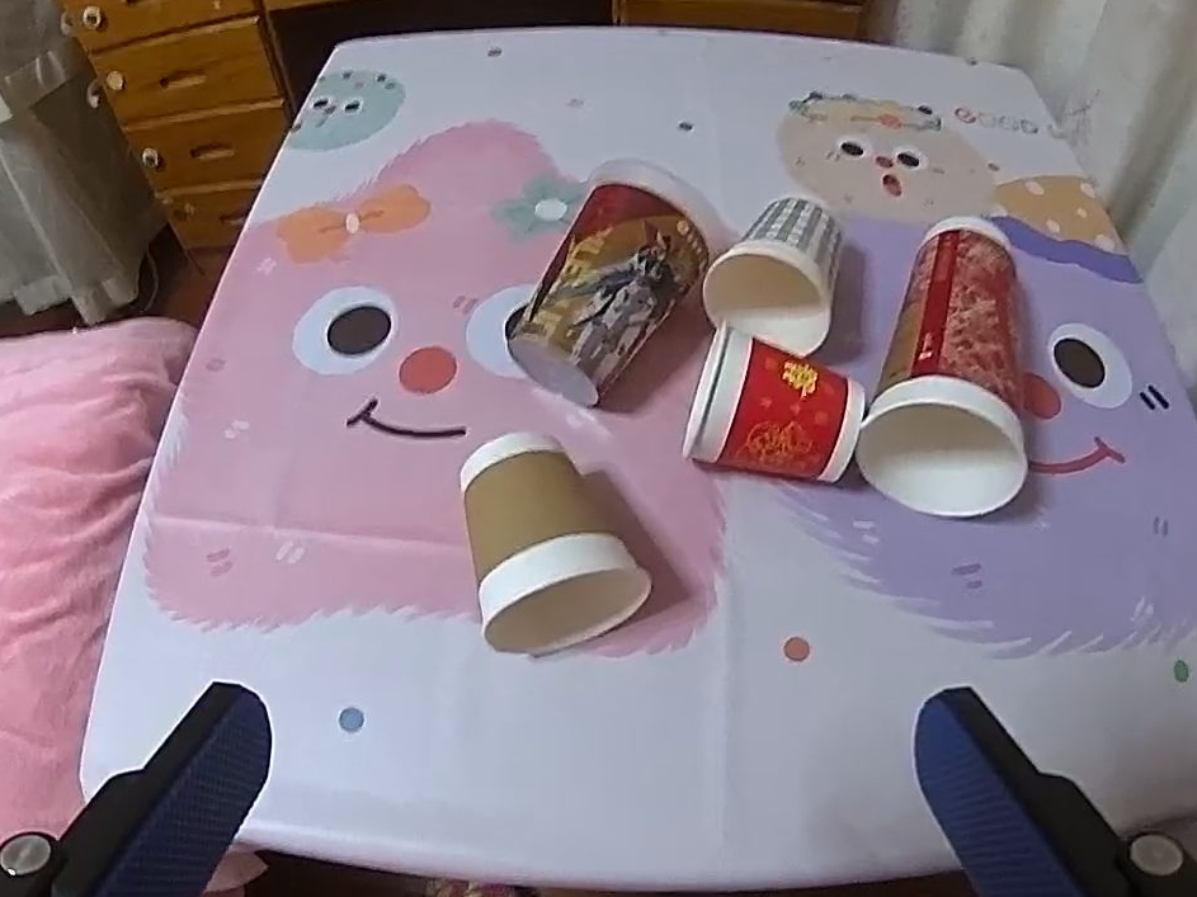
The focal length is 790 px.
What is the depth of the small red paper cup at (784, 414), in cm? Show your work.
Real size ≈ 9.2 cm
Endpoints: (697, 390), (859, 435)
Size in the image = √((859 - 697)² + (435 - 390)²) = 168 px
Distance from the camera = focal length × real size / size in the image = 790 × 9.2 / 168 = 43.3 cm
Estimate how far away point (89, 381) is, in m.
0.656
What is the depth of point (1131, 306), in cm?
53.5
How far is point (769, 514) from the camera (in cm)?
44.1
